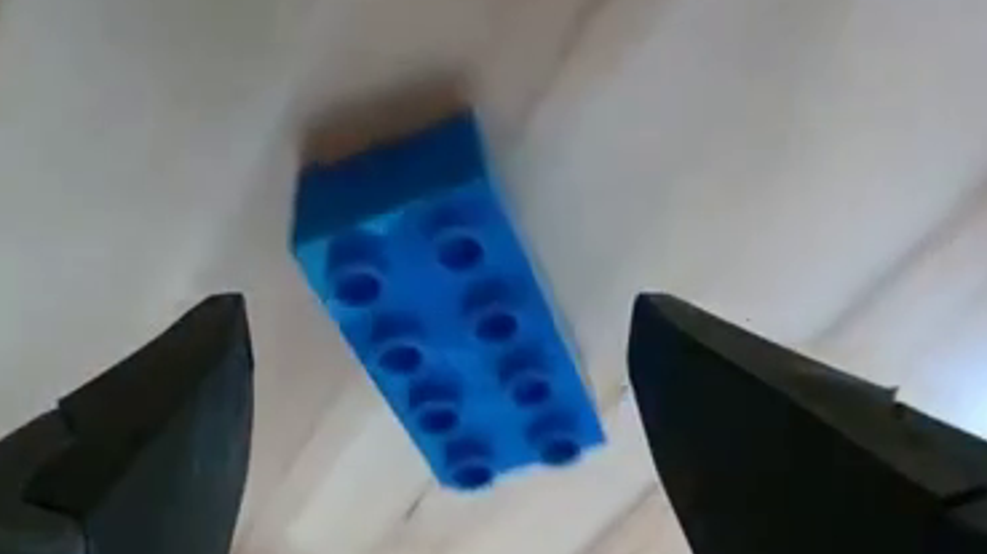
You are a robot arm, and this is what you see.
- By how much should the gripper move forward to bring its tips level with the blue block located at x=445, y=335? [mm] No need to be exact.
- 25 millimeters
